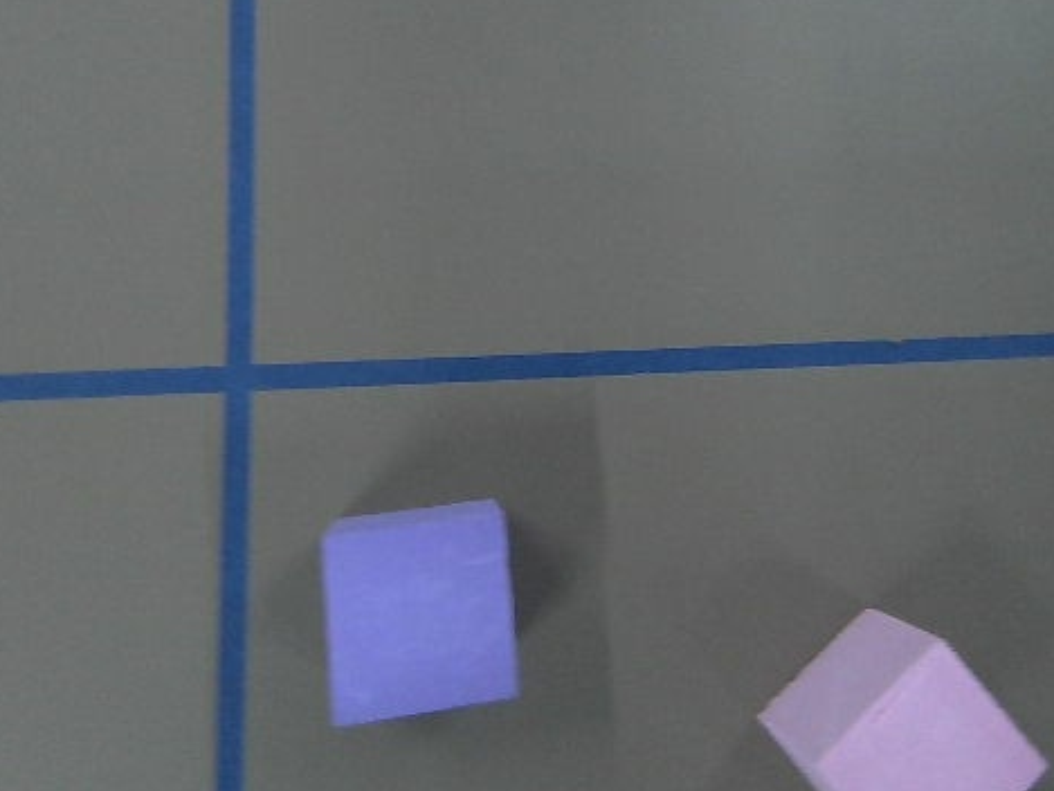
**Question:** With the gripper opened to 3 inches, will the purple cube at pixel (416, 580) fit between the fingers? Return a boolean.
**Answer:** true

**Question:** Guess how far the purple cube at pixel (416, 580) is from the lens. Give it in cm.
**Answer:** 34.1 centimeters from the camera.

